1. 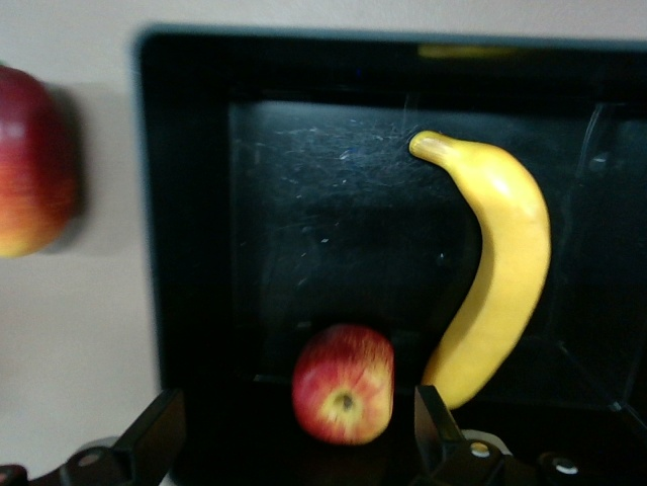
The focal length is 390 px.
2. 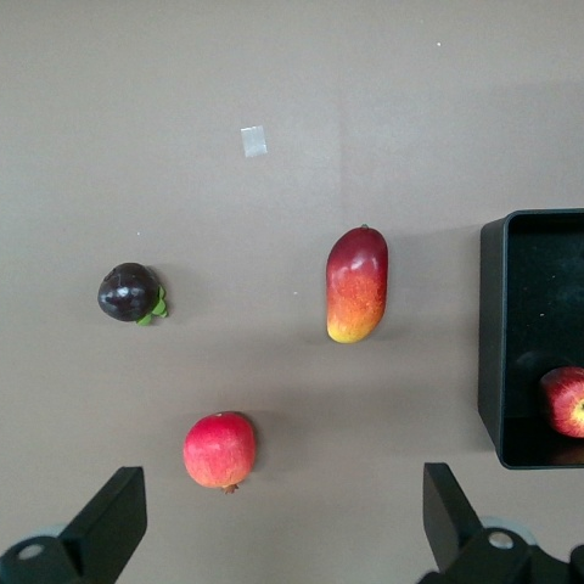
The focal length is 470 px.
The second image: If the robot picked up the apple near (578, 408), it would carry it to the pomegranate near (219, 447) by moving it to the left in the frame.
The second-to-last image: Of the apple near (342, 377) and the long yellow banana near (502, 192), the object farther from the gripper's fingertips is the long yellow banana.
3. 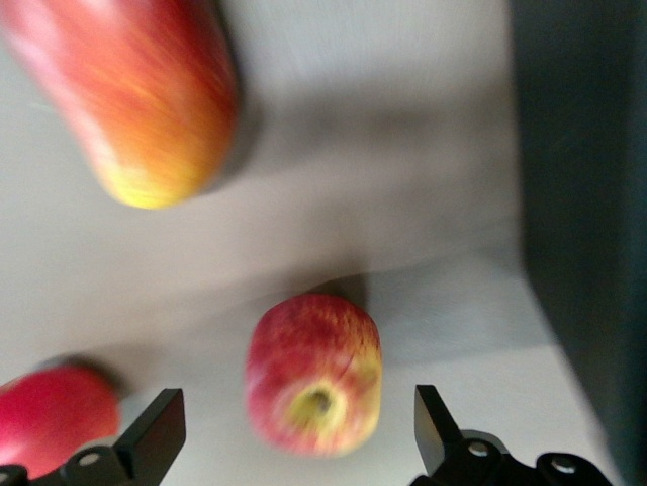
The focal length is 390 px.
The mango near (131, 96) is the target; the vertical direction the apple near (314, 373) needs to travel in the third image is up.
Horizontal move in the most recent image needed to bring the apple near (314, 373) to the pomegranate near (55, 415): left.
